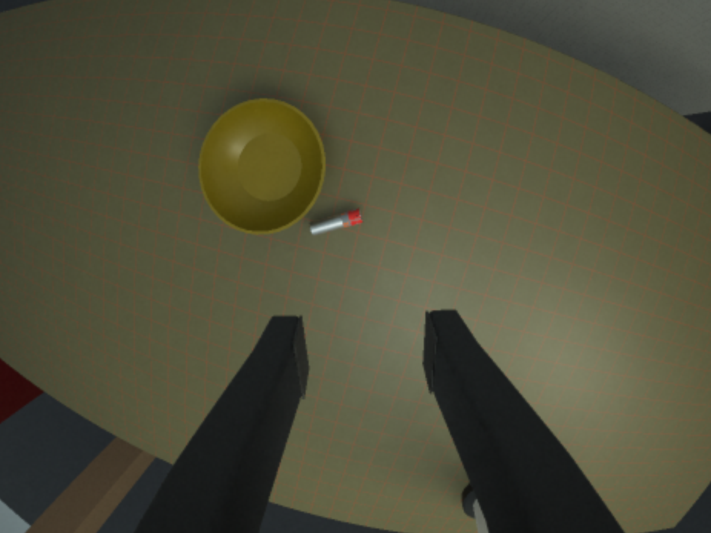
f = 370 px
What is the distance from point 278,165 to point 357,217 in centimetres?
roughly 9.4 cm

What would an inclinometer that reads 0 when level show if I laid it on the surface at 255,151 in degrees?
roughly 0 deg

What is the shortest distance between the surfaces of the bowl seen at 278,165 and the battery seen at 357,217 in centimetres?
roughly 1.8 cm

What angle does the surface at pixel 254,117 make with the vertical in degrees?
roughly 40 deg

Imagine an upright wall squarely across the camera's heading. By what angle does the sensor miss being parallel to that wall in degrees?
roughly 75 deg

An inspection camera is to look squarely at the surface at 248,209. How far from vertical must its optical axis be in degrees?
roughly 44 deg

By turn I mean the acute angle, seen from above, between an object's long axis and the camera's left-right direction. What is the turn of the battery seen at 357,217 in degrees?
roughly 16 deg

